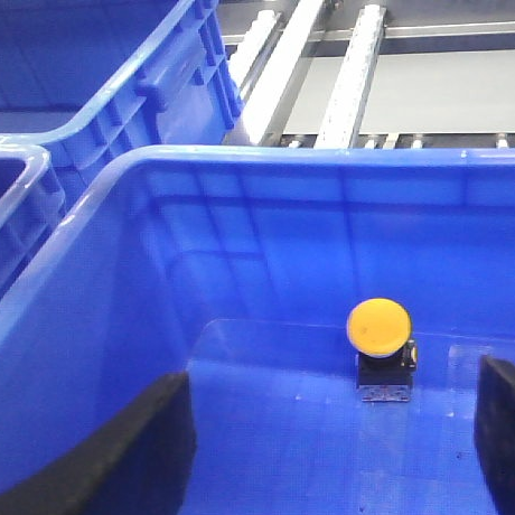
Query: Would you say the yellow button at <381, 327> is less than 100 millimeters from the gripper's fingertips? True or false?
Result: false
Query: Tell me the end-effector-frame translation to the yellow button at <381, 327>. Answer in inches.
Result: Shift 1.2 inches to the right, 3.3 inches down and 7.7 inches forward.
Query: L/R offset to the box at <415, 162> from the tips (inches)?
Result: Approximately 1.8 inches to the right.
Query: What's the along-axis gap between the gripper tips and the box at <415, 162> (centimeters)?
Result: Around 20.3 centimeters to go.
